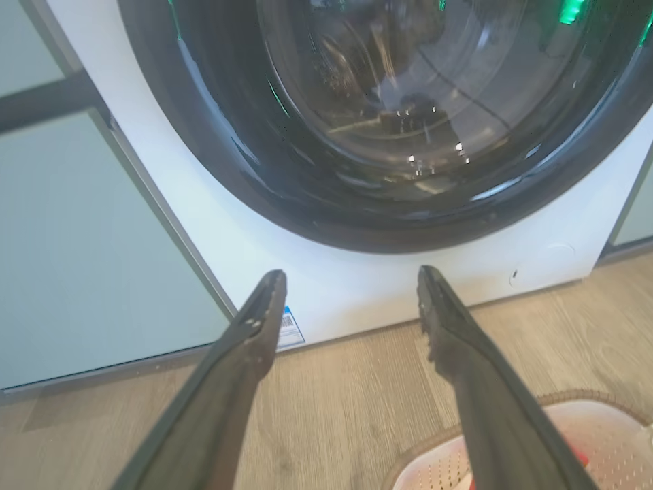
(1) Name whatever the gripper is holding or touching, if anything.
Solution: Nothing
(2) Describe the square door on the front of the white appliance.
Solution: The door on the white appliance is round, not square.
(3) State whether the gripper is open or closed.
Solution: Open
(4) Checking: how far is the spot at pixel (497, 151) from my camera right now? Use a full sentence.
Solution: The distance from the camera to the spot at pixel (497, 151) is 345 mm.
